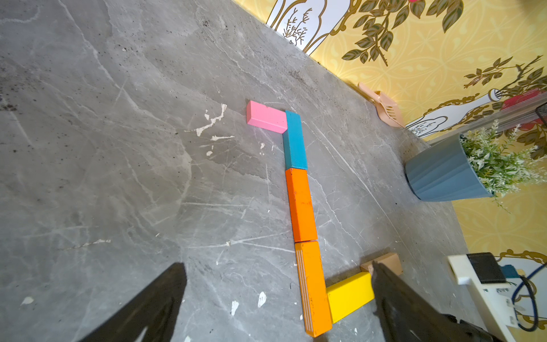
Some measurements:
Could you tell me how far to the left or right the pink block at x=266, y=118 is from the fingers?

Should be 0.012 m left.

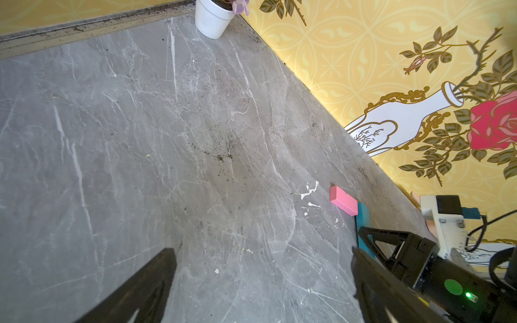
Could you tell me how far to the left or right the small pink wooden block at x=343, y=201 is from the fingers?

Should be 0.154 m right.

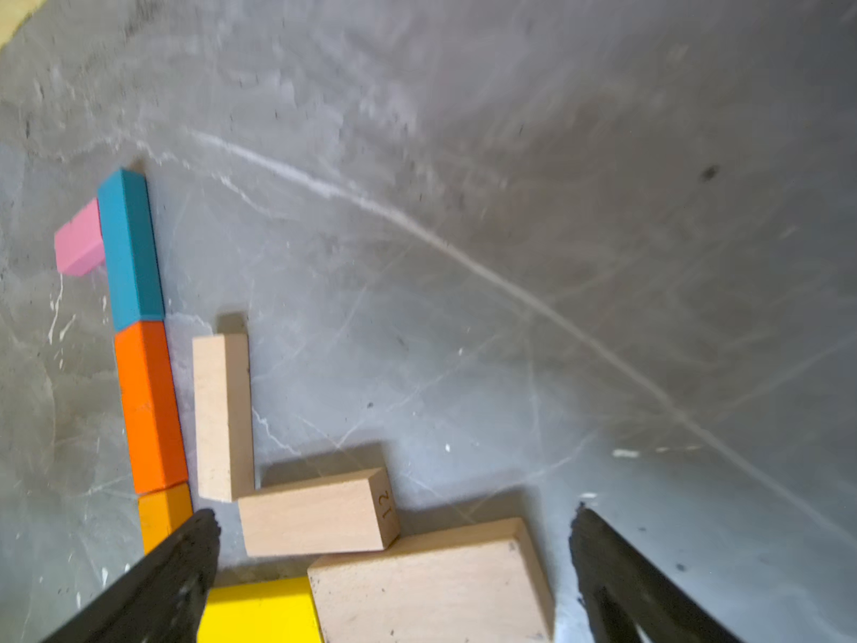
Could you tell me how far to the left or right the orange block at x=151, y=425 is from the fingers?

Should be 0.134 m left.

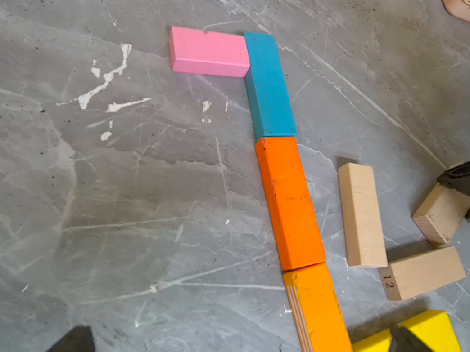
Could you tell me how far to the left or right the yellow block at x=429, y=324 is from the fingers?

Should be 0.139 m right.

